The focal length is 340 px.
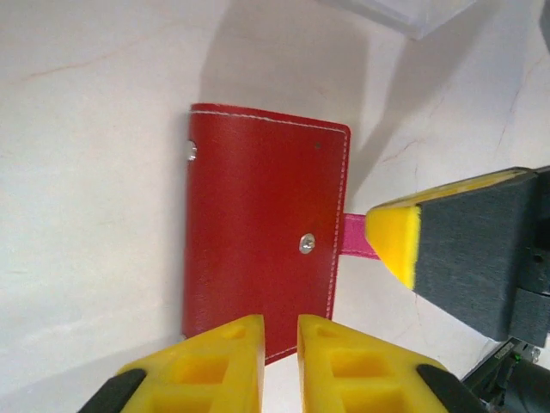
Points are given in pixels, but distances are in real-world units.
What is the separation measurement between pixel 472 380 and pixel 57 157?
0.403 metres

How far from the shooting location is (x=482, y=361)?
355 mm

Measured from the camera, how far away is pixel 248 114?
0.118 m

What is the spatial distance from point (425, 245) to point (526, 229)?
3.2 centimetres

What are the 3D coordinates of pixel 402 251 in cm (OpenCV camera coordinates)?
(5.1, 1.8, 13.4)

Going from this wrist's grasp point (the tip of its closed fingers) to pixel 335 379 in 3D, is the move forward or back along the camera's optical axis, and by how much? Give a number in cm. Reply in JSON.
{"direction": "back", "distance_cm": 3.3}

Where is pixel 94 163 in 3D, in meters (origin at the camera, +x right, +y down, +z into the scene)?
(-0.059, -0.014, 0.109)

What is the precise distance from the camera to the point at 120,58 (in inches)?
4.27

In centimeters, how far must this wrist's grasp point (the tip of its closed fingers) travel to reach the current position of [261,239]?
4.4

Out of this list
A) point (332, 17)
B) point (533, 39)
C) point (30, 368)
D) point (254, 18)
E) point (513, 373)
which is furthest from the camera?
point (513, 373)

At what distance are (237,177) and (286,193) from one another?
0.93 inches

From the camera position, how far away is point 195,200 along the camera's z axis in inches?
4.79

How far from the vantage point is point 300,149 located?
0.136 m

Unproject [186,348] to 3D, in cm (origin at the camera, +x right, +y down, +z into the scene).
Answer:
(-1.9, 3.0, 7.2)

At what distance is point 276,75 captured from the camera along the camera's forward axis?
14.5 cm

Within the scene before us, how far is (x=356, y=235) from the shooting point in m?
0.164

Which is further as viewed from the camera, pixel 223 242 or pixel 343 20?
pixel 343 20

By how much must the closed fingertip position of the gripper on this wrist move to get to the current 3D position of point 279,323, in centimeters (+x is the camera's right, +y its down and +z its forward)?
(0.0, 1.5, 5.1)

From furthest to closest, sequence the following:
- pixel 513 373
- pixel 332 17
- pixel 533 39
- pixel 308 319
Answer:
1. pixel 513 373
2. pixel 533 39
3. pixel 332 17
4. pixel 308 319

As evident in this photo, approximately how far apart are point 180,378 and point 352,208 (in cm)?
14.0

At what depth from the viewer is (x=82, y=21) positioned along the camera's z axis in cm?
10.1

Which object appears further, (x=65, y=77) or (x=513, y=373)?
(x=513, y=373)

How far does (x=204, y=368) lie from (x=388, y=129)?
16.8cm

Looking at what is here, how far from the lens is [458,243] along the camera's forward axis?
0.121 m

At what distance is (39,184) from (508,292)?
15.6 centimetres

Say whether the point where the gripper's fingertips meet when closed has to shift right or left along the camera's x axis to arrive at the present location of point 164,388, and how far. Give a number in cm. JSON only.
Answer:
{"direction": "left", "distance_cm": 2.1}

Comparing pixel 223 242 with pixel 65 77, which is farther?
pixel 223 242
